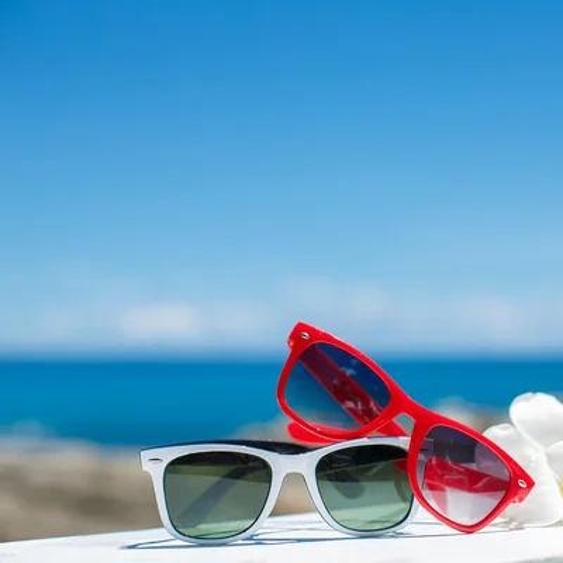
### Quick check: width of the dark tinted lens at (x=335, y=389), in cm? Reply in plain English.
The width of the dark tinted lens at (x=335, y=389) is 5.3 cm.

### What's the span of the red sunglasses at (x=375, y=407) along its longest direction, in cm? Reply in plain English.
The overall length of the red sunglasses at (x=375, y=407) works out to 13.5 cm.

### Before the grasp: does the green tinted lens at (x=216, y=493) fit within a 11 cm grip aperture? Reply YES or NO.
YES

### What's the span of the sunglasses frame at (x=279, y=476) along its longest direction, in cm? Reply in plain English.
Physically, the sunglasses frame at (x=279, y=476) is about 14.0 cm in length.

